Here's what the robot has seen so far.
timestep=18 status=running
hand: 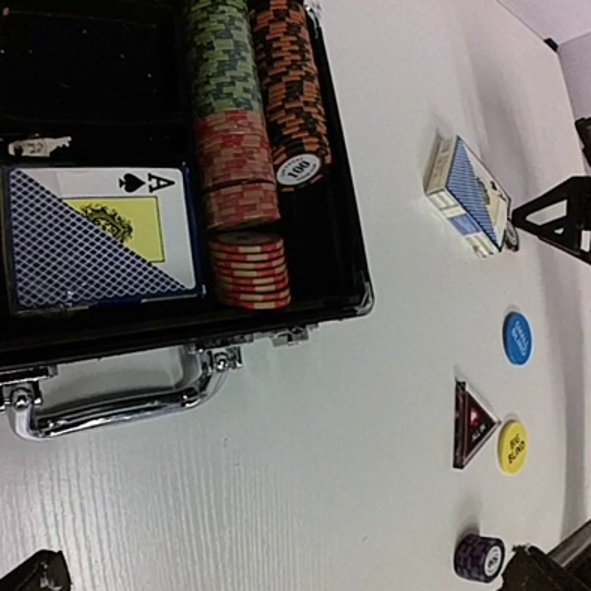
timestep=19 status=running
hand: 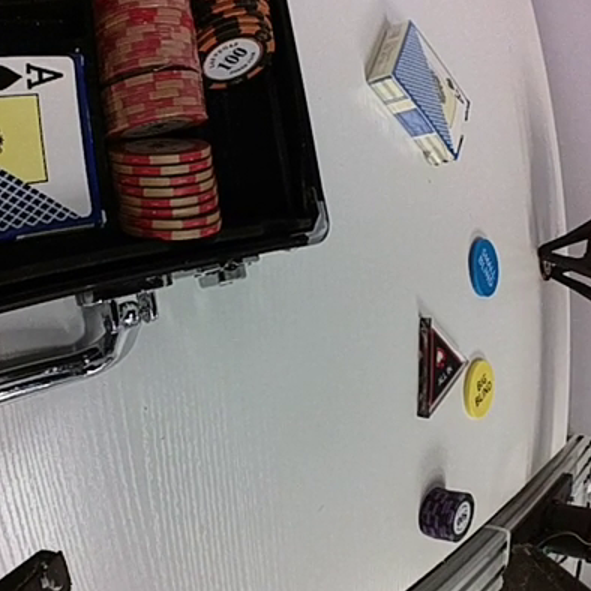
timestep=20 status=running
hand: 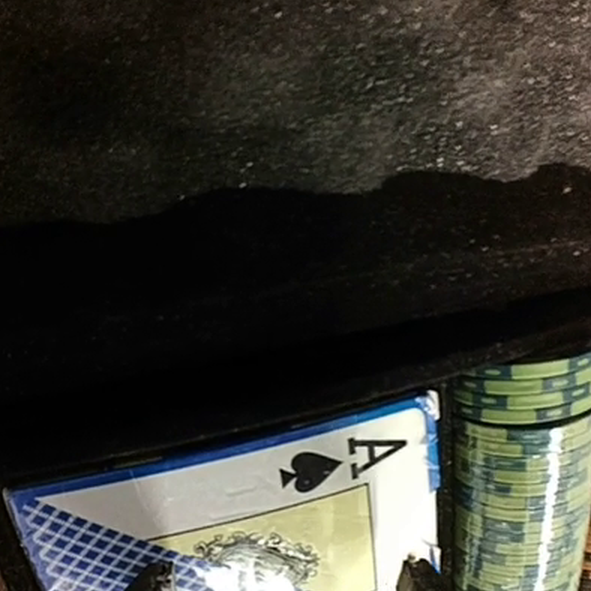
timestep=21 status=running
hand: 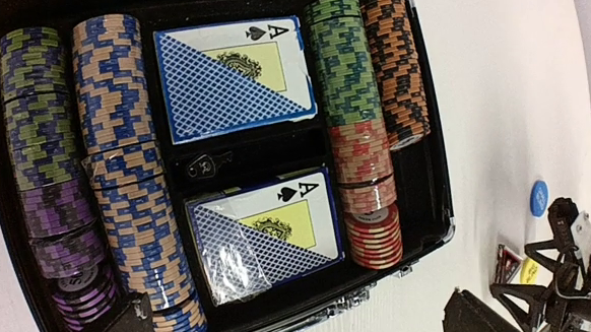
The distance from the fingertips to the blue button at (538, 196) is 43.8 cm.
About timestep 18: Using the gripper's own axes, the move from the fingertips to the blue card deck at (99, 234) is 8.3 cm to the left, 3.3 cm up and 14.7 cm forward.
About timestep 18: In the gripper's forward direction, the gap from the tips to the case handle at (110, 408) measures 12.8 cm.
